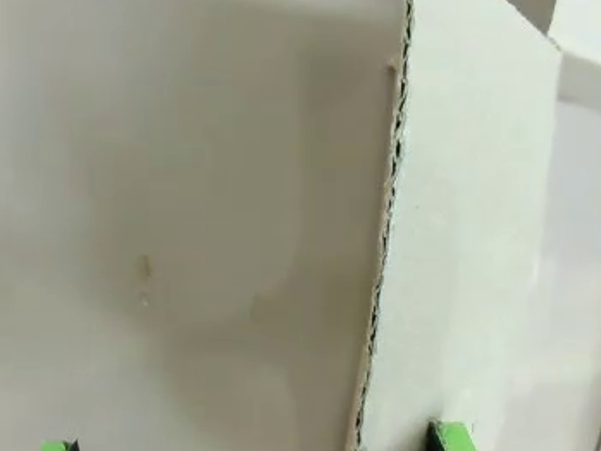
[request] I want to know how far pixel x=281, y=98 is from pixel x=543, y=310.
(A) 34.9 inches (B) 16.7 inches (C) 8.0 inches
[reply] C
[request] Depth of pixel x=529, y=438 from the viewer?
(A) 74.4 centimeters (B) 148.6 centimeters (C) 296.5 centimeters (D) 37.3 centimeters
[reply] D
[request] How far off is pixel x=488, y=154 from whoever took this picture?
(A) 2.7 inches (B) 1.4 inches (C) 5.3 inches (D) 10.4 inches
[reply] C
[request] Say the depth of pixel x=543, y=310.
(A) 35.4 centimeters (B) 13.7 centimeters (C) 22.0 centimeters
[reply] A
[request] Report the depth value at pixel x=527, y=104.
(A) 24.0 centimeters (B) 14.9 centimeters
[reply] B
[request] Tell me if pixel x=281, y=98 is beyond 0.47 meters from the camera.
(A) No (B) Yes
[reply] A
